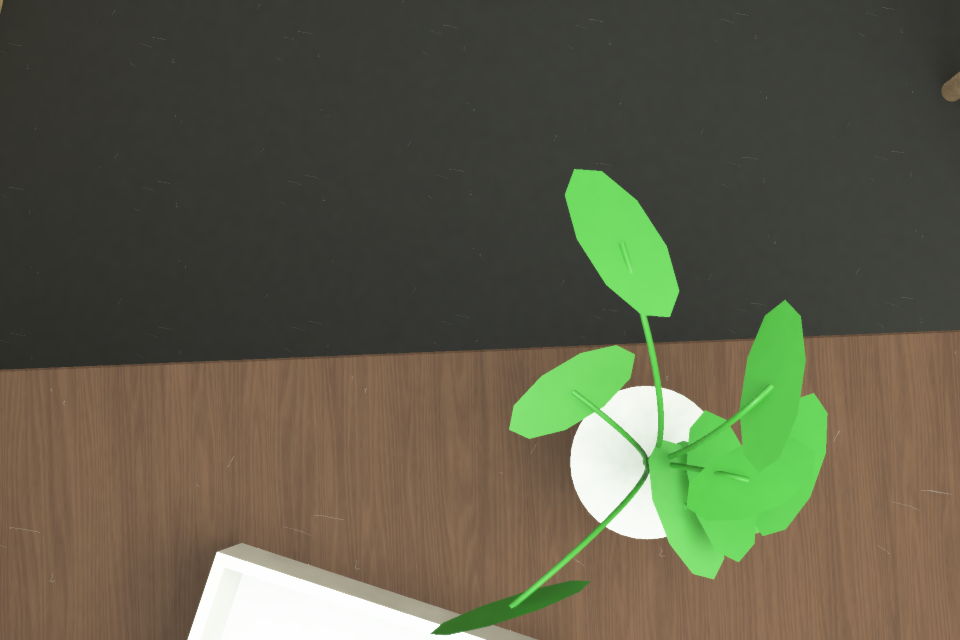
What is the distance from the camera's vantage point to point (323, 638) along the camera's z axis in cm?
128.8

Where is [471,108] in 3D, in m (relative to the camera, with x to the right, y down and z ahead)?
(-0.012, -0.286, 2.061)

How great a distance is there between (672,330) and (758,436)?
43.50 inches

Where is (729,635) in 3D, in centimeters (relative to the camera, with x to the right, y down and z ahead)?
(21.1, 26.7, 129.0)

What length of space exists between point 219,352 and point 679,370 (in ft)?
2.922

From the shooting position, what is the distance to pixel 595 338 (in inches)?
80.03

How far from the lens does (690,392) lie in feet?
4.291

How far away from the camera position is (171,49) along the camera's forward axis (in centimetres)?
207.0

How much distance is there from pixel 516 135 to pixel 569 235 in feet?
0.504

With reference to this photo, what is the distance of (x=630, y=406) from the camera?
47.22 inches

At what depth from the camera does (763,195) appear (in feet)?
6.721

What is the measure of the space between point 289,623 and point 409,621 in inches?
6.28

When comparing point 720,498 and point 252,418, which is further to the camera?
point 252,418

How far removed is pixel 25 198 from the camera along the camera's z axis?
2.053m

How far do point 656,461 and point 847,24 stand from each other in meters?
1.172

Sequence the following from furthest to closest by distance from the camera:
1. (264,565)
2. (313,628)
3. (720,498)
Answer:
(313,628), (264,565), (720,498)

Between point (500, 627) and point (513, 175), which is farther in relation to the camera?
point (513, 175)

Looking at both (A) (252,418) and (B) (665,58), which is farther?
(B) (665,58)

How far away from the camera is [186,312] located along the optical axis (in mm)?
2038

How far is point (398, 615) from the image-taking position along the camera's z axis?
3.851 feet

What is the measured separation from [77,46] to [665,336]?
2.912ft

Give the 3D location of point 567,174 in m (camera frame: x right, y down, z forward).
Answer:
(0.118, -0.196, 2.052)

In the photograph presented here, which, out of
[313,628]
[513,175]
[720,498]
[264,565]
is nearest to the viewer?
[720,498]
